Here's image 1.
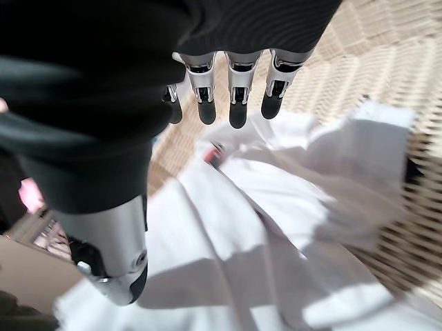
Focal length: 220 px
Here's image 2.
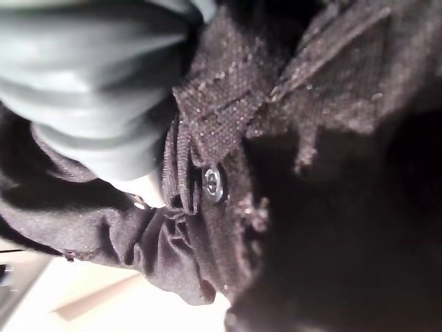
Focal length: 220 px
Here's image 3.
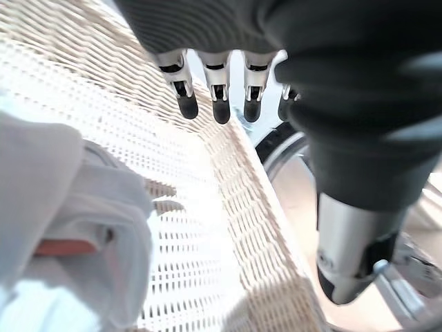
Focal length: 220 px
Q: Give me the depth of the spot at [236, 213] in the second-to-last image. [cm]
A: About 7.1 cm.
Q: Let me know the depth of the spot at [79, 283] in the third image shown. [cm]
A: I'd say 13.4 cm.
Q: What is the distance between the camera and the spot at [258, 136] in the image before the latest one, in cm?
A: That's 7.1 cm.
